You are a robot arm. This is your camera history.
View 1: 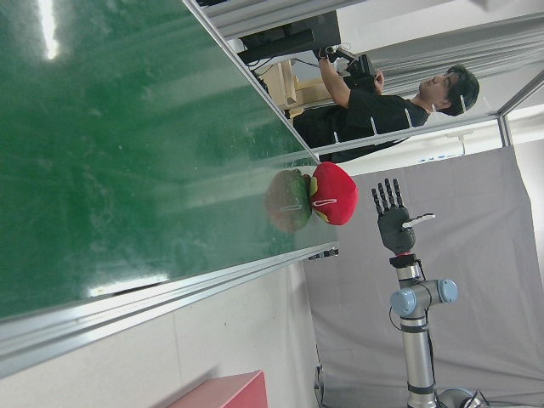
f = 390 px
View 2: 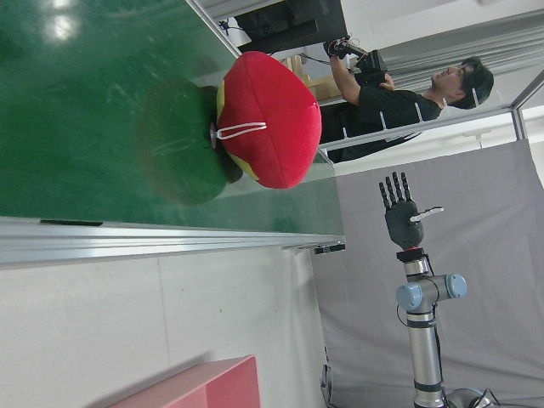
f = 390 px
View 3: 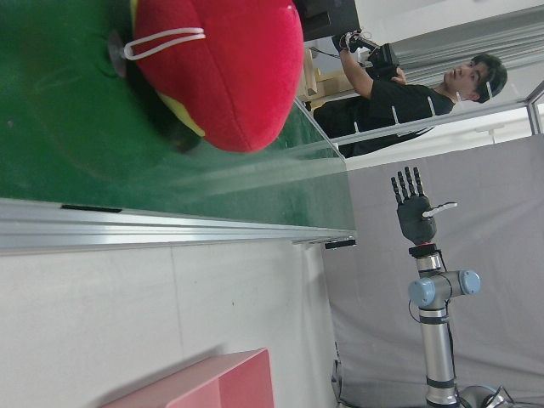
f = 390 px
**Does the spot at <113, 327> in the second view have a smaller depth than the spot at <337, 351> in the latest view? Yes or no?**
yes

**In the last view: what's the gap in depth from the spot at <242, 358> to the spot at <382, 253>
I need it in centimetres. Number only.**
107.6

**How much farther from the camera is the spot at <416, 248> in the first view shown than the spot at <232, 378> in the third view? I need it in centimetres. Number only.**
96.8

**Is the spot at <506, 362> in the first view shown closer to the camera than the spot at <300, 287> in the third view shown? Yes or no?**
no

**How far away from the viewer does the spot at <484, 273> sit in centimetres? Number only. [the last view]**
156.8

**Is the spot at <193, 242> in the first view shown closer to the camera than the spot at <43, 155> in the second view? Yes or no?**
no

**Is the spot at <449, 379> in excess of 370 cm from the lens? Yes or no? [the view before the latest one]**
no

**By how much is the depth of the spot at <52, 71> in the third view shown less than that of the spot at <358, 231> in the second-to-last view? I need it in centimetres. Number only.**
153.8

